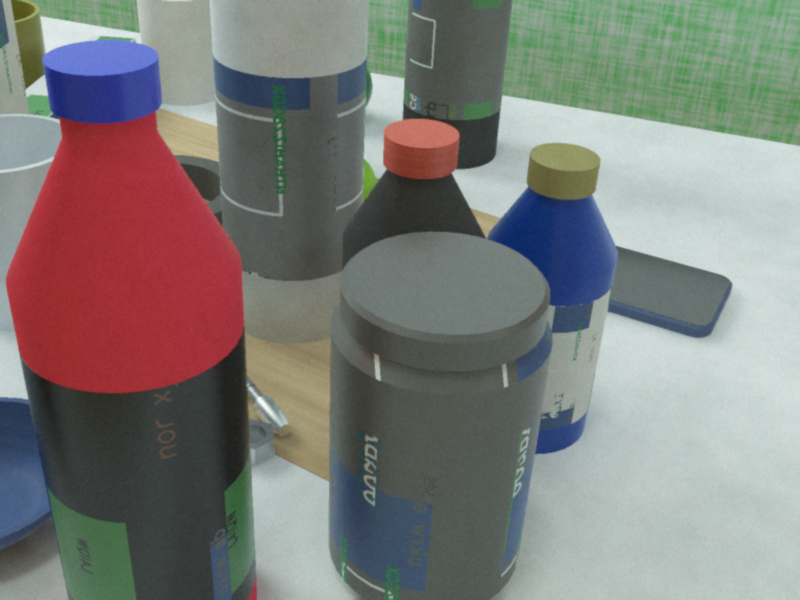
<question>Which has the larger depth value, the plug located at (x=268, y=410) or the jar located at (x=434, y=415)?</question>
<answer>The plug</answer>
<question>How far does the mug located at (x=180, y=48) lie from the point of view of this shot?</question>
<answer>78.9 centimeters</answer>
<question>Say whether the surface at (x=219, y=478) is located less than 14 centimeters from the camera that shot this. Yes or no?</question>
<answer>No</answer>
